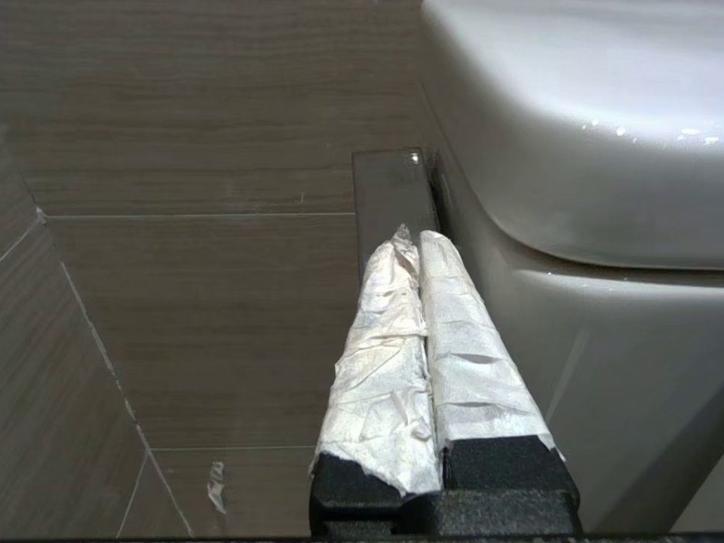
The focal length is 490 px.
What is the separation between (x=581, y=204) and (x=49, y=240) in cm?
44.9

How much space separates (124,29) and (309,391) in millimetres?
372

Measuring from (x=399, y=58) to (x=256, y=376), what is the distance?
0.344 m

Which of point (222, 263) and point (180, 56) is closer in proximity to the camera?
point (180, 56)

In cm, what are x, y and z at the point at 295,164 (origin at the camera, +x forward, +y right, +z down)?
(40.9, -5.5, -8.8)

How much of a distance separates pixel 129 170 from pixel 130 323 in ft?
0.518

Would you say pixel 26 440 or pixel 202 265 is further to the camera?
pixel 202 265

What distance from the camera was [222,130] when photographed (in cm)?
39.1

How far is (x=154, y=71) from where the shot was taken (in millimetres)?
362

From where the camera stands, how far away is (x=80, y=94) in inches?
14.44

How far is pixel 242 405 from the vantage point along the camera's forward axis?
1.790 feet

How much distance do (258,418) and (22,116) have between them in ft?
1.192

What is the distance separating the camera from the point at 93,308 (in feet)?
1.538

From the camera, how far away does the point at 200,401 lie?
1.784 ft

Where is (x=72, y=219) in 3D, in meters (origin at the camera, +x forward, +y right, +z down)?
(0.420, -0.246, -0.044)

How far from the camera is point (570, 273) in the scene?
0.379 feet

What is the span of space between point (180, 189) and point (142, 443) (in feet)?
1.142

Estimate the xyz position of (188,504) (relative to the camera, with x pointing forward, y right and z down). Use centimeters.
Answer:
(64.0, -22.7, 30.7)

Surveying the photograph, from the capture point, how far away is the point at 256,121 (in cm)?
38.8

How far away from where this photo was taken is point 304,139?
39.8cm
